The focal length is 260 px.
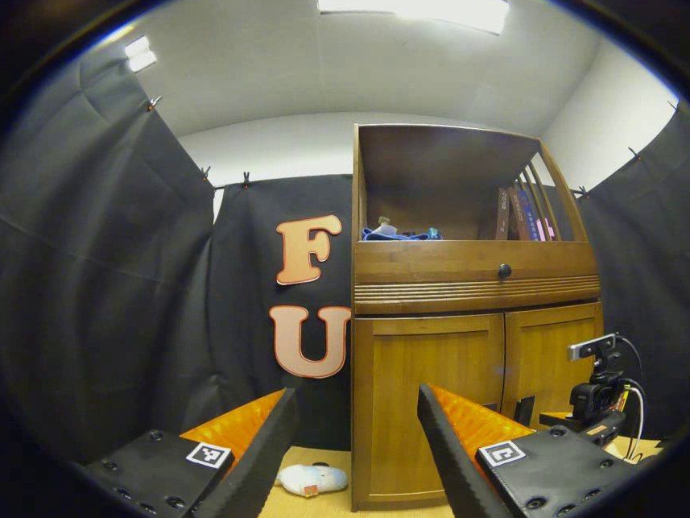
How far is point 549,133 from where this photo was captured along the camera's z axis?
1645 millimetres

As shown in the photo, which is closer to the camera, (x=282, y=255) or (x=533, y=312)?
(x=533, y=312)

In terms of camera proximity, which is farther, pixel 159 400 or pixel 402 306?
pixel 159 400

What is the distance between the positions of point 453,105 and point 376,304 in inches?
97.03

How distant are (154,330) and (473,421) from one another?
89.4 centimetres

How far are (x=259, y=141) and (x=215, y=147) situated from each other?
0.520 metres

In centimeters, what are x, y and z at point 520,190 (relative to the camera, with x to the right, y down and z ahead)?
(58.3, -27.2, 69.0)

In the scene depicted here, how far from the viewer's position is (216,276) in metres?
0.975

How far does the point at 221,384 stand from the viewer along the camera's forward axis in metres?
0.802

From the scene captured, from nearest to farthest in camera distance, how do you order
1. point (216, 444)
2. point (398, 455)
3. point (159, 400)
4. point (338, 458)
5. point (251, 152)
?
1. point (216, 444)
2. point (398, 455)
3. point (159, 400)
4. point (338, 458)
5. point (251, 152)

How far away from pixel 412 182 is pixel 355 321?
656 millimetres

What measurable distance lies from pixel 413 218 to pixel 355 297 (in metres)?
0.564

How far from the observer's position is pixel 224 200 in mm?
1165

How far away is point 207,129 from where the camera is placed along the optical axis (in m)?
2.275

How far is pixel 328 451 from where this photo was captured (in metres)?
0.750

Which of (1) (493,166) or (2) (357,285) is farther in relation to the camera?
(1) (493,166)

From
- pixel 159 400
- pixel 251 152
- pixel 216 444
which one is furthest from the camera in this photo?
pixel 251 152

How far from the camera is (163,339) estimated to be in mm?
668

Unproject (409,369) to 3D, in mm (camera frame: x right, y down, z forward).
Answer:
(110, 214, 394)

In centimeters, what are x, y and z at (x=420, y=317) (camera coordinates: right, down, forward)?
(12.9, 11.3, 41.5)

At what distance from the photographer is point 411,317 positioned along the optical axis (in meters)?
0.418

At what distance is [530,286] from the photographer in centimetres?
39.2

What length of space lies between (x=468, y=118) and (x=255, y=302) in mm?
2625
